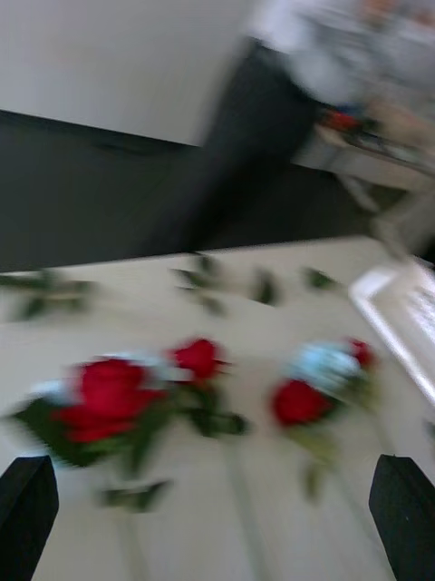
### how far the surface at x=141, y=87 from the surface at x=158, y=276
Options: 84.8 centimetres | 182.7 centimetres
182.7 centimetres

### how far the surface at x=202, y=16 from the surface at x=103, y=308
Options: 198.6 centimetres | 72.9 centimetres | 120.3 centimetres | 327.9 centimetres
198.6 centimetres

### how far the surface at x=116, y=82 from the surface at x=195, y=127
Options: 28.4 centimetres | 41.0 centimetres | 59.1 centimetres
59.1 centimetres

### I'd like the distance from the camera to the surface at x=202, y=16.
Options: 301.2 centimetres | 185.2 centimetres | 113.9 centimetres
185.2 centimetres

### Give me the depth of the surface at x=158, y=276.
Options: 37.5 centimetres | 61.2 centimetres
61.2 centimetres

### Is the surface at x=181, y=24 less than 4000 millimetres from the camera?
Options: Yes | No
Yes

